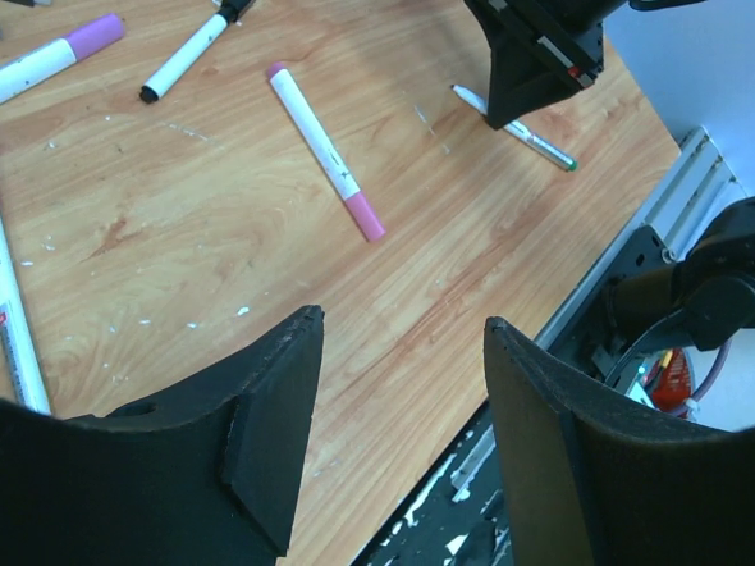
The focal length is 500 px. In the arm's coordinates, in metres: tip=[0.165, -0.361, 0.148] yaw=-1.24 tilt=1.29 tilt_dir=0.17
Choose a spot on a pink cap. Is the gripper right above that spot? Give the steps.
Pink cap: at (103, 31)
Going straight down, the gripper lands at: (275, 380)
Gap right in the picture: about -0.115 m
Gap up in the picture: about 0.163 m
Picture right, in the arm's axes = (cos(yaw), sin(yaw)) = (cos(-1.24), sin(-1.24)) = (0.325, -0.946)
Picture up, in the arm's axes = (-sin(yaw), cos(yaw)) = (0.946, 0.325)
Move = gap right * picture right + gap up * picture up = -0.115 * (0.325, -0.946) + 0.163 * (0.946, 0.325) = (0.117, 0.162) m
Goal = tip + move = (0.165, -0.361) + (0.117, 0.162) = (0.282, -0.199) m
Length of the move = sqrt(0.117^2 + 0.162^2) = 0.200 m
Lined up (within 0.02 m)? 0.200 >= 0.02, so no
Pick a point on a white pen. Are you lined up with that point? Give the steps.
White pen: at (517, 129)
Going straight down, the gripper lands at: (275, 380)
Gap right in the picture: about 0.166 m
Gap up in the picture: about 0.210 m
Picture right, in the arm's axes = (cos(yaw), sin(yaw)) = (cos(-1.24), sin(-1.24)) = (0.325, -0.946)
Picture up, in the arm's axes = (-sin(yaw), cos(yaw)) = (0.946, 0.325)
Move = gap right * picture right + gap up * picture up = 0.166 * (0.325, -0.946) + 0.210 * (0.946, 0.325) = (0.253, -0.089) m
Goal = tip + move = (0.165, -0.361) + (0.253, -0.089) = (0.418, -0.450) m
Length of the move = sqrt(0.253^2 + (-0.089)^2) = 0.268 m
Lined up (within 0.02 m)? 0.268 >= 0.02, so no
